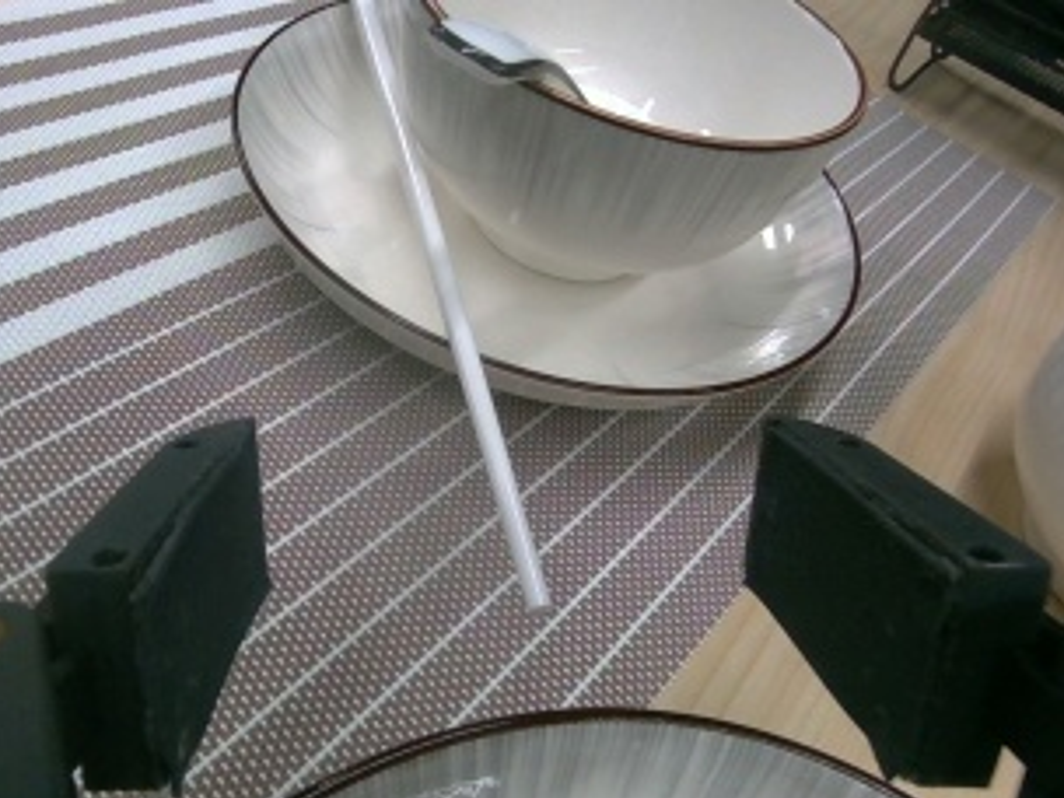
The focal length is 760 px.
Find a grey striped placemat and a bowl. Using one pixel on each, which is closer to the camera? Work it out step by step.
Grey striped placemat: pixel (5, 295), depth ≈ 18.5 cm
Bowl: pixel (617, 183), depth ≈ 15.8 cm
Depths: 15.8 < 18.5
Closer to the camera: bowl
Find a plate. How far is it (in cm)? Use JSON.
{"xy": [673, 337], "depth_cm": 21.2}
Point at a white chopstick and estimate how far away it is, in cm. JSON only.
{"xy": [474, 400], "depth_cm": 14.7}
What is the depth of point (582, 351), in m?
0.203
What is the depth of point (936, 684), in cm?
6.7
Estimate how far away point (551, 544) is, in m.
0.174
